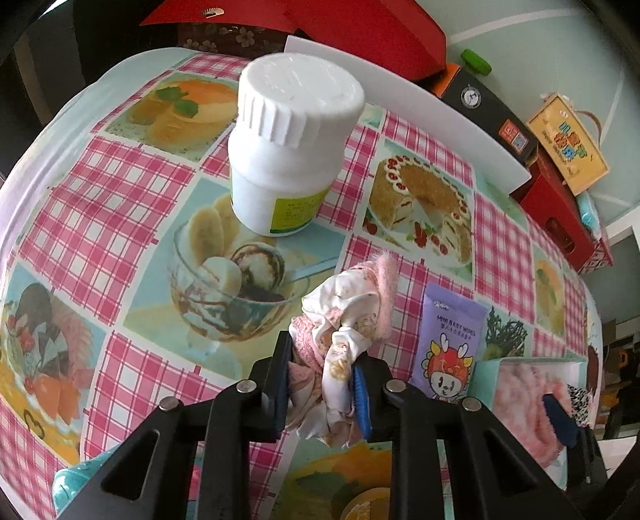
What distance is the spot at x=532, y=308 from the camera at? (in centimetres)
about 21.2 cm
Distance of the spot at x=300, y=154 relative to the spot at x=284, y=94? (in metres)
about 0.025 m
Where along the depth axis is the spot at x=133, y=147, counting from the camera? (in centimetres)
about 14.7 cm
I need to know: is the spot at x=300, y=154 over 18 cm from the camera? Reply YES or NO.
NO
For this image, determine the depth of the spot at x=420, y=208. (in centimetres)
about 20.4 cm
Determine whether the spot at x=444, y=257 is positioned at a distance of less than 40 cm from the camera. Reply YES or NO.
YES
